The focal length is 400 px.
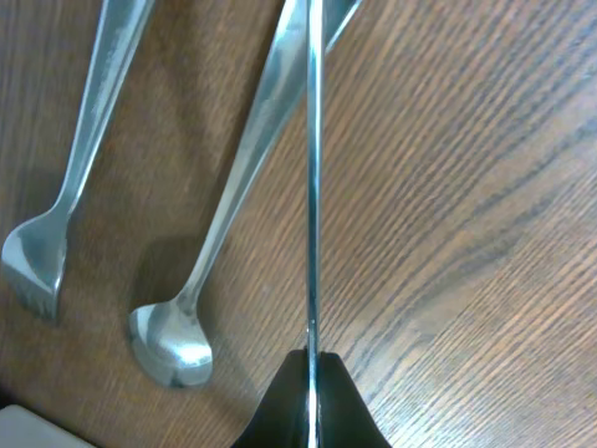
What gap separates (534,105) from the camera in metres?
0.110

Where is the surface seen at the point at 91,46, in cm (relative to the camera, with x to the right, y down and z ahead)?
(-7.2, -6.1, 14.1)

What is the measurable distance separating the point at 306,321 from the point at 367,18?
0.357 ft

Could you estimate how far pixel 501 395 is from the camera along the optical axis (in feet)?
0.488

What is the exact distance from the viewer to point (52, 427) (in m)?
0.228

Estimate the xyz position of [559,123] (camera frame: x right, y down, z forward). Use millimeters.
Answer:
(73, -28, 110)

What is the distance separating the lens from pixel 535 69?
0.107 meters

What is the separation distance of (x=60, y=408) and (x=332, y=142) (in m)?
0.218

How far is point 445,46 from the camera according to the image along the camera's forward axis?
0.362ft

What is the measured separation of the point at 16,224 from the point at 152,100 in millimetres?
97

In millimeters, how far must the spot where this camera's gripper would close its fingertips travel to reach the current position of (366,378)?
78

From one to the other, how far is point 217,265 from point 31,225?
0.284 feet

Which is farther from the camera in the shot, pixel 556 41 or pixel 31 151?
pixel 31 151

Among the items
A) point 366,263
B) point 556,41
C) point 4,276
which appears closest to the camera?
point 556,41

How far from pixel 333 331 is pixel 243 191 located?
0.065 meters

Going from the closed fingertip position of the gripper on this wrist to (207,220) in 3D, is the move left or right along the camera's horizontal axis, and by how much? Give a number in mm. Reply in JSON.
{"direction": "left", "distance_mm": 37}

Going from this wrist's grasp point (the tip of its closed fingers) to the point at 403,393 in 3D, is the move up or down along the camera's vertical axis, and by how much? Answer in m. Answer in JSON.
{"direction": "down", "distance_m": 0.034}

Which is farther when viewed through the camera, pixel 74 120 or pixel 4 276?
pixel 4 276

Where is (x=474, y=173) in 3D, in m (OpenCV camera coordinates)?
(0.054, -0.015, 0.121)

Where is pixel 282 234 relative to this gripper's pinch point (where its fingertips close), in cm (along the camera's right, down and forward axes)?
(-0.8, -3.1, 5.3)

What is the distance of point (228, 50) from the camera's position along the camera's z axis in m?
0.127

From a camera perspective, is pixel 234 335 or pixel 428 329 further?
pixel 234 335

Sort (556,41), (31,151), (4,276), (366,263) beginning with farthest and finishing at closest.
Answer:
(4,276), (31,151), (366,263), (556,41)

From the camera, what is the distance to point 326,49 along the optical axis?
119 millimetres

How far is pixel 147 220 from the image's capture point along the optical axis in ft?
0.532

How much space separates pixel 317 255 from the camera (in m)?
0.144

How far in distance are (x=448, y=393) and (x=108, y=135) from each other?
0.535ft
